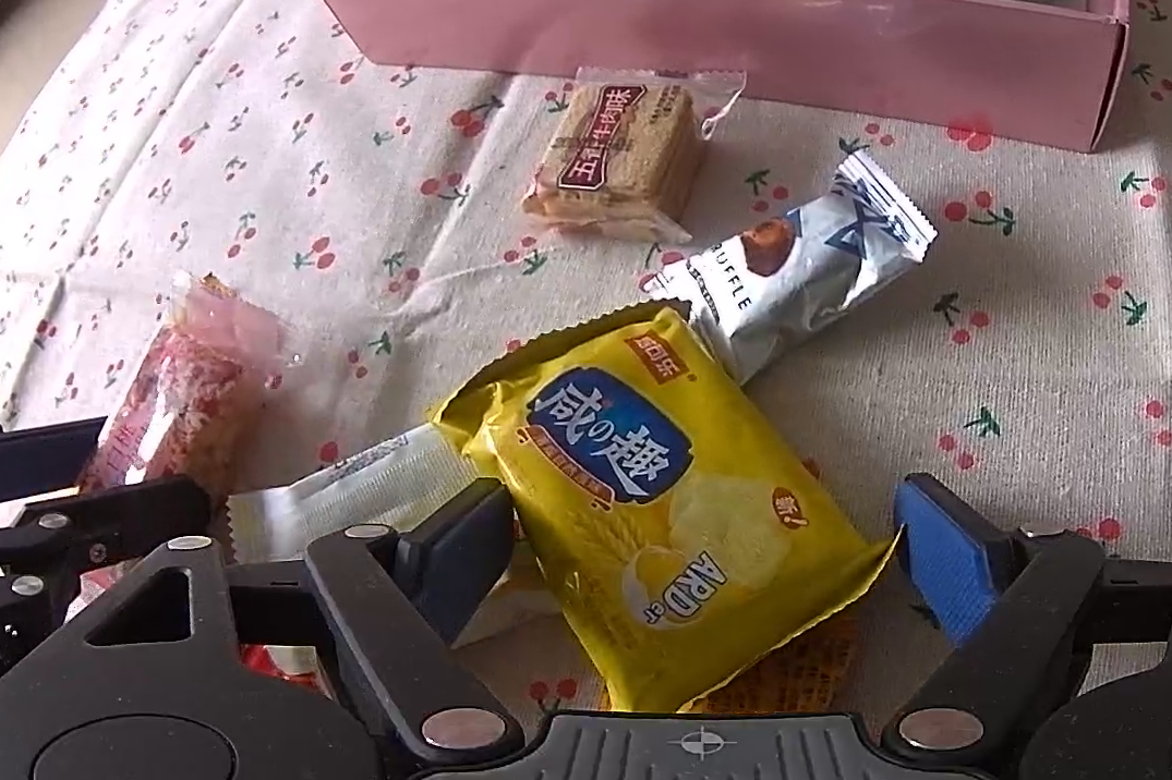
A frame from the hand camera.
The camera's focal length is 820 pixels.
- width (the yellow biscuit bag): 1.9in.
